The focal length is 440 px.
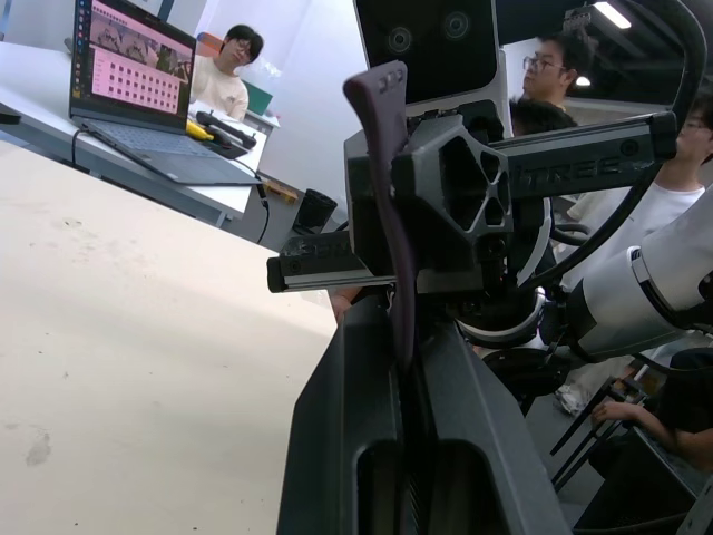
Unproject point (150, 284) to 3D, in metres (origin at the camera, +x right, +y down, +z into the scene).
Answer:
(-0.180, 0.014, 0.393)

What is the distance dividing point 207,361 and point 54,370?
0.102 meters

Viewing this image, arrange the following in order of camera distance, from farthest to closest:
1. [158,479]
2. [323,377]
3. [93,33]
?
[93,33]
[158,479]
[323,377]

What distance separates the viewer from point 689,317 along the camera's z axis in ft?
0.758

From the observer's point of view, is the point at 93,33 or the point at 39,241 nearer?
the point at 39,241

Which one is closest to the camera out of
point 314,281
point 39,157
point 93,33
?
point 314,281

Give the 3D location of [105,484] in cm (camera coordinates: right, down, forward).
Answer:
(-12.1, 10.5, 21.4)

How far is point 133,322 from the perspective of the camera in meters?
0.334

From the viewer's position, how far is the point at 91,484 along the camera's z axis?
0.211 meters

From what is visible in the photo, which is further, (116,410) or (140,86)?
(140,86)

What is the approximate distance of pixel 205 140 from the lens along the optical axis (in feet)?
3.711

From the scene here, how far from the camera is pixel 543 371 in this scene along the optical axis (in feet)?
0.994

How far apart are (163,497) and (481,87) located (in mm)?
237

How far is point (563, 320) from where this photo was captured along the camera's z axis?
0.298m

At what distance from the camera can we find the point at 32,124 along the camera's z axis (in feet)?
2.389

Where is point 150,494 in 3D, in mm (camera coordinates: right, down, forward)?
(-101, 113, 221)

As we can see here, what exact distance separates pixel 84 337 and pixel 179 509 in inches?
5.57

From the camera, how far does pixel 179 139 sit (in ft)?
3.272

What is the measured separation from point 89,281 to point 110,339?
0.077 m

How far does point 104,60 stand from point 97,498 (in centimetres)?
85.4

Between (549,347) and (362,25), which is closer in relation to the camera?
(362,25)

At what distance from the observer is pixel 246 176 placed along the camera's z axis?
1022 millimetres

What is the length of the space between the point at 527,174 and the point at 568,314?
8.39 inches
